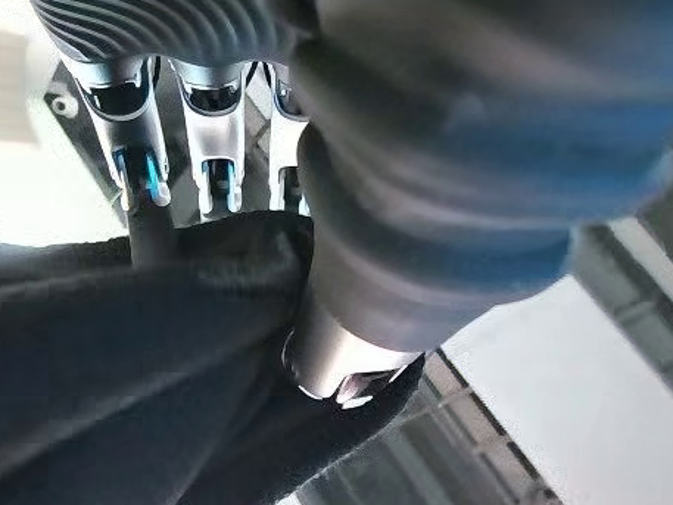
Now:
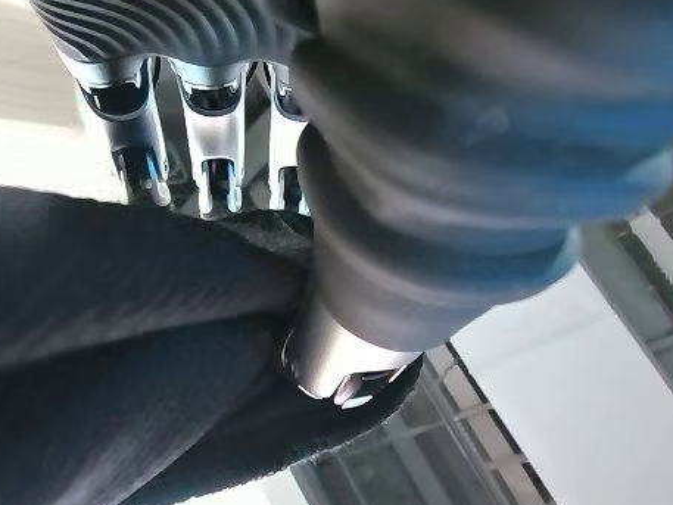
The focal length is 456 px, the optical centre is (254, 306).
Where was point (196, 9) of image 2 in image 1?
on the gripper
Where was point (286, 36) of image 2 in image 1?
on the gripper
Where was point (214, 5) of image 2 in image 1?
on the gripper
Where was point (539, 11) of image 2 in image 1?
on the gripper
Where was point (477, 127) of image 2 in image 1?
on the gripper
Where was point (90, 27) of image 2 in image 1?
on the gripper
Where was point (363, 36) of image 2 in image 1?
on the gripper
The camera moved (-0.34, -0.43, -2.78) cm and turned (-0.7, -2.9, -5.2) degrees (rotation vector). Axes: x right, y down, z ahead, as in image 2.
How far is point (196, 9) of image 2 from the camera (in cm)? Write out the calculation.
In image 1: it moves with the camera, so can't triangulate
Depth ≈ 7.3 cm
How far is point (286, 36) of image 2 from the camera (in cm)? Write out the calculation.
In image 1: it moves with the camera, so can't triangulate
Depth ≈ 7.8 cm
